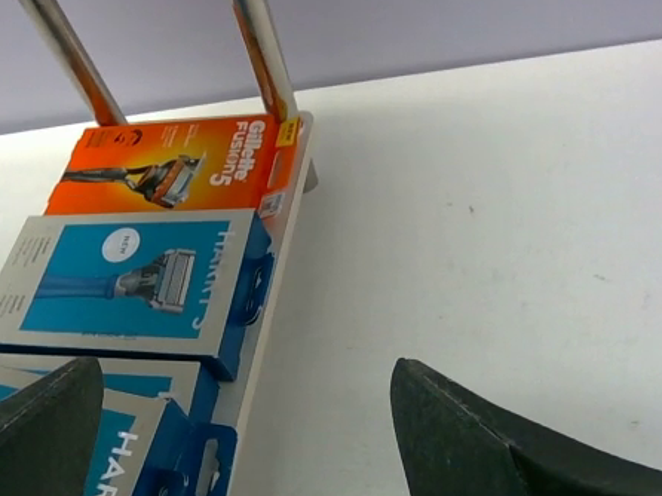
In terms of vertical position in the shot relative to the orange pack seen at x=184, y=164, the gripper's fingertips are further down.
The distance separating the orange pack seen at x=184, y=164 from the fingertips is 0.324 metres.
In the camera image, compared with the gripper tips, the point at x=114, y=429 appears lower.
